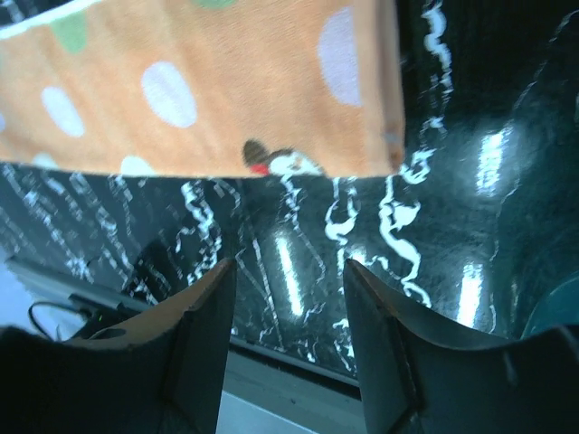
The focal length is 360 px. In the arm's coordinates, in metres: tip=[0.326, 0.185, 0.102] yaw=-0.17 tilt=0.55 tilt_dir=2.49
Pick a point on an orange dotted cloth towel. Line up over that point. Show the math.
Orange dotted cloth towel: at (185, 88)
Going straight down, the gripper lands at: (355, 182)
Offset right in the picture ≈ -0.119 m
Offset up in the picture ≈ 0.039 m
Picture right, in the arm's axes = (cos(yaw), sin(yaw)) = (cos(-0.17), sin(-0.17)) = (0.986, -0.169)
Picture up, in the arm's axes = (-sin(yaw), cos(yaw)) = (0.169, 0.986)
Move = offset right · picture right + offset up · picture up = -0.119 · (0.986, -0.169) + 0.039 · (0.169, 0.986) = (-0.111, 0.059) m
Goal = tip + move = (0.326, 0.185) + (-0.111, 0.059) = (0.215, 0.244) m
Length of the move = √((-0.111)² + 0.059²) = 0.126 m
Lined up before the move (within 0.02 m)? 0.126 ≥ 0.02, so no
